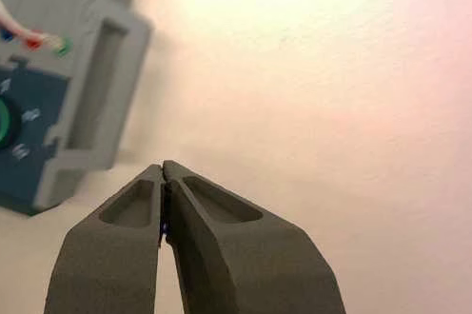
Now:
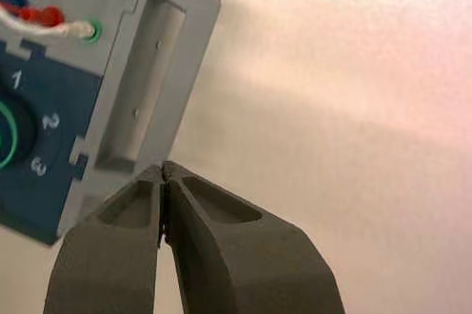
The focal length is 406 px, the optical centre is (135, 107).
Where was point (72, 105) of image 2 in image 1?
[48, 101]
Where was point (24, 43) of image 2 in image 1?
[12, 57]
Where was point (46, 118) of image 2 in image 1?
[28, 112]
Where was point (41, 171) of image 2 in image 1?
[23, 154]
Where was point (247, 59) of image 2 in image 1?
[179, 78]
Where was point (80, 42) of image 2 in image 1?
[54, 54]
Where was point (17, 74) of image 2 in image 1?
[6, 81]
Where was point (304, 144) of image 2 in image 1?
[227, 139]
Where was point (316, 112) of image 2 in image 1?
[233, 114]
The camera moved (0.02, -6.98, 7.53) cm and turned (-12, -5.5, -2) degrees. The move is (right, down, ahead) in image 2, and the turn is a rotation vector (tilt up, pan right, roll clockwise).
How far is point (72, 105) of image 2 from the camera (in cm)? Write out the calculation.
Same point in image 1: (48, 101)
Lens distortion: small
Without the rotation = (48, 101) rotated by (12, 5.5, 2) degrees = (88, 13)
Shift in y = 13 - 105 = -92 px
Pixels from centre = 13 - 107 = -94 px
Depth = (focal length × move down - pixels from centre × move ahead) / shift = (406 × (-6.98) - (-94) × 7.53) / (-92) = (-2833.88 - (-707.82)) / (-92) = -2126.06 / (-92) = 23.1 cm
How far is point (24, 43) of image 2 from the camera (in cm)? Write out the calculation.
Same point in image 1: (12, 57)
Lens distortion: small
Without the rotation = (12, 57) rotated by (12, 5.5, 2) degrees = (52, -34)
Shift in y = -34 - 43 = -77 px
Pixels from centre = -34 - 107 = -141 px
Depth = (focal length × move down - pixels from centre × move ahead) / shift = (406 × (-6.98) - (-141) × 7.53) / (-77) = (-2833.88 - (-1061.73)) / (-77) = -1772.15 / (-77) = 23.0 cm
